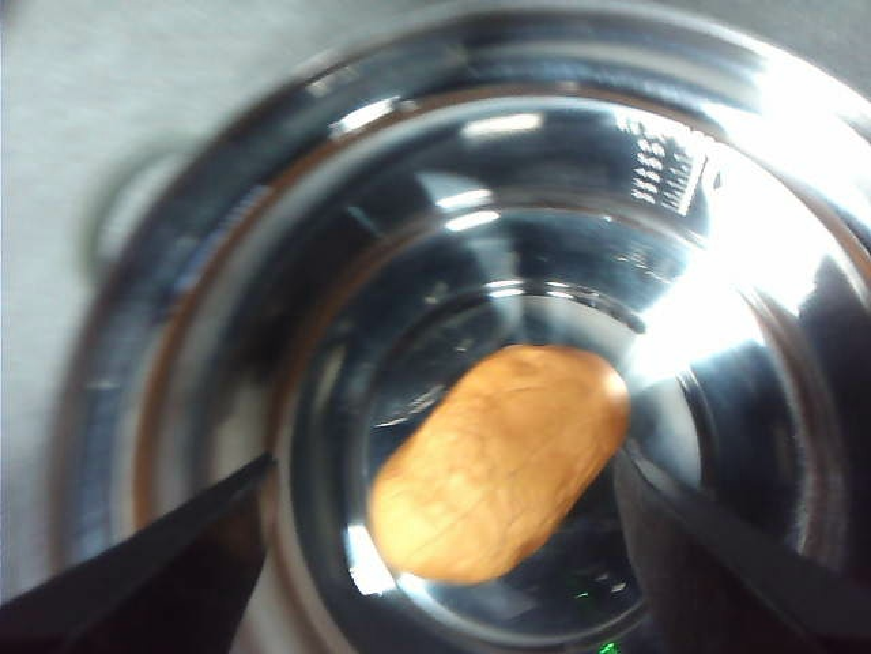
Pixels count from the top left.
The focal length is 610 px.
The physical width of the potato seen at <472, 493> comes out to 46 millimetres.
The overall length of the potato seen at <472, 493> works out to 84 millimetres.
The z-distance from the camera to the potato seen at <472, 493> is 168 millimetres.
